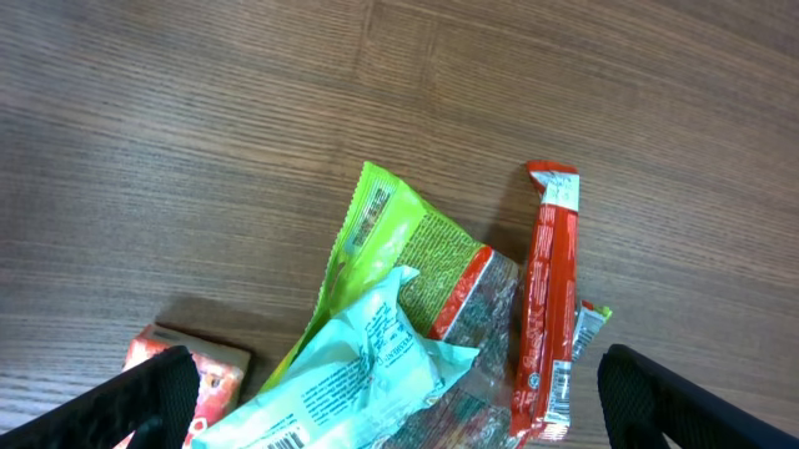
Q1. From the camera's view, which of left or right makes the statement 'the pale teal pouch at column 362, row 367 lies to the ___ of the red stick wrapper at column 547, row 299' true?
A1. Left

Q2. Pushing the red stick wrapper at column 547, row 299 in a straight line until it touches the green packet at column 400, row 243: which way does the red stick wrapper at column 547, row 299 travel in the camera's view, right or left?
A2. Left

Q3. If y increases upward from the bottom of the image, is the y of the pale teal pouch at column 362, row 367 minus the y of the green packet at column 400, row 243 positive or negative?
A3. Negative

